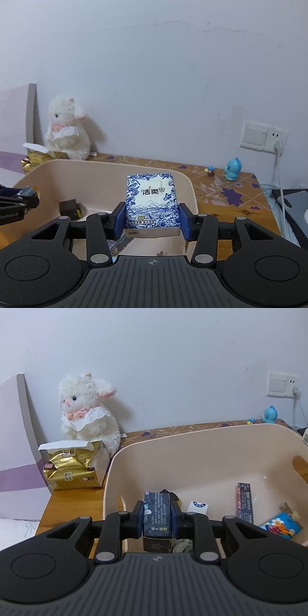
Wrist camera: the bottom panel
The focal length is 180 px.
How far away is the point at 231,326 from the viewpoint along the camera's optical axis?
367 millimetres

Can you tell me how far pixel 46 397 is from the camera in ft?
1.518

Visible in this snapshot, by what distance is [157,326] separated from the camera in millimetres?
374

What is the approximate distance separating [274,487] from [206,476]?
14.6cm

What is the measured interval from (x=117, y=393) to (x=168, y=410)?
16.4 cm

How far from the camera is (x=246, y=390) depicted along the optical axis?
19.20 inches

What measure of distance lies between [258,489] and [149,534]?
27.5 centimetres

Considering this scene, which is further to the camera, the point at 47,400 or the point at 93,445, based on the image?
the point at 47,400

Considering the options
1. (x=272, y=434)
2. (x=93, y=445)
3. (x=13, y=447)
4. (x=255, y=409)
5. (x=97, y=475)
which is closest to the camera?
(x=272, y=434)

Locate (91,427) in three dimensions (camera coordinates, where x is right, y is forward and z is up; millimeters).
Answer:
(-146, 393, 81)

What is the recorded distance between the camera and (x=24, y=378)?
1.351ft

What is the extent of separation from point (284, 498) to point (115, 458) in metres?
0.303

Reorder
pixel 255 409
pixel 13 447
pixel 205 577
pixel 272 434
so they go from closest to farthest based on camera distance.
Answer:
pixel 205 577 → pixel 272 434 → pixel 13 447 → pixel 255 409

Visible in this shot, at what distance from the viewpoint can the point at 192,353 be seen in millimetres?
423

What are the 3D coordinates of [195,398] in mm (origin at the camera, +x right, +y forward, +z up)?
(127, 504, 194)

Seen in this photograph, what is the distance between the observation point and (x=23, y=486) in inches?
20.34

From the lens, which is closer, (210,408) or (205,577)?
(205,577)

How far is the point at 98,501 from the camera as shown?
0.335m

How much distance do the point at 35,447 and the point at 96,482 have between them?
1.001ft

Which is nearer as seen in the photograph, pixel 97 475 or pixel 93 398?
pixel 97 475

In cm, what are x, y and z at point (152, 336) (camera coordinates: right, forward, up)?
(-0.5, 39.2, 33.8)

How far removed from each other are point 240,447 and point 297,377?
51.6 centimetres

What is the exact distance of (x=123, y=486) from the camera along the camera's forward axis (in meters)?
0.243
